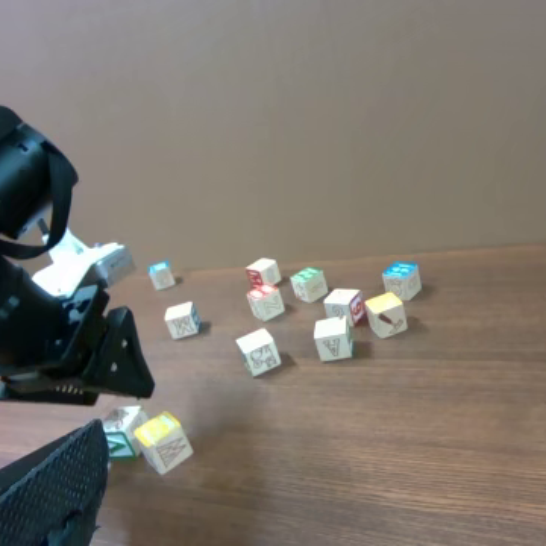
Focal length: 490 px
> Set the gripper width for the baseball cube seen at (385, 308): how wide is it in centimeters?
3.5 centimetres
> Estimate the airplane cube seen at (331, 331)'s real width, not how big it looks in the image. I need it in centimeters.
3.4 centimetres
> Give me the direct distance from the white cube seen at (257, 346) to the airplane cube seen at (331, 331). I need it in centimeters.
7.0 centimetres
